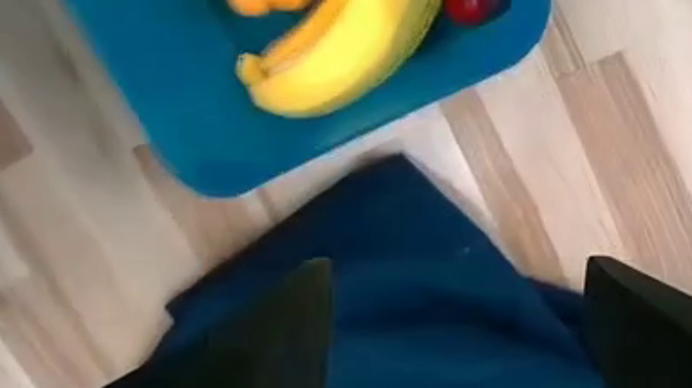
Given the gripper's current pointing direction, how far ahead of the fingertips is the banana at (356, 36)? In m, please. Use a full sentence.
Counting only the direction the gripper points, the banana at (356, 36) is ahead of the jaw tips by 0.101 metres.
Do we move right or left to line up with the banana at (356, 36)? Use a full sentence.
From the hand's current position, the banana at (356, 36) is to the left.
